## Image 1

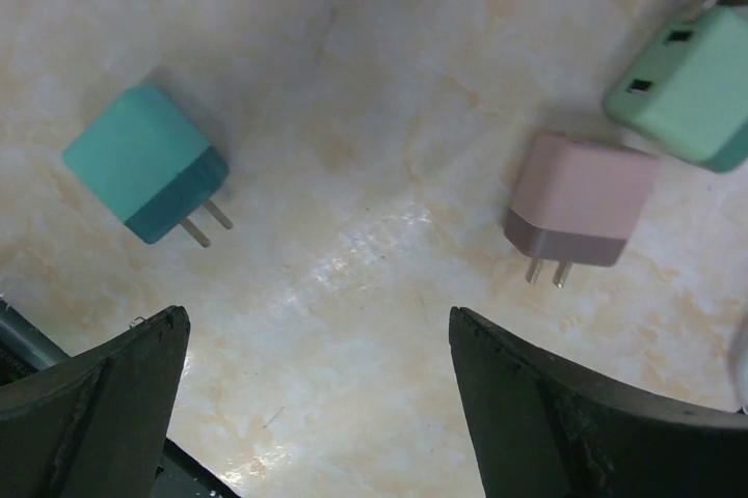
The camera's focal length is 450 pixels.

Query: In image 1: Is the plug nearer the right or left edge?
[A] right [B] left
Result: [A]
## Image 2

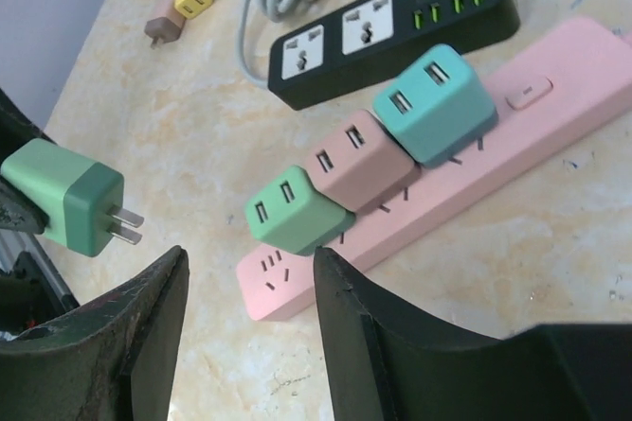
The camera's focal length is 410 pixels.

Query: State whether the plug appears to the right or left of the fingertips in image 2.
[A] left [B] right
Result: [A]
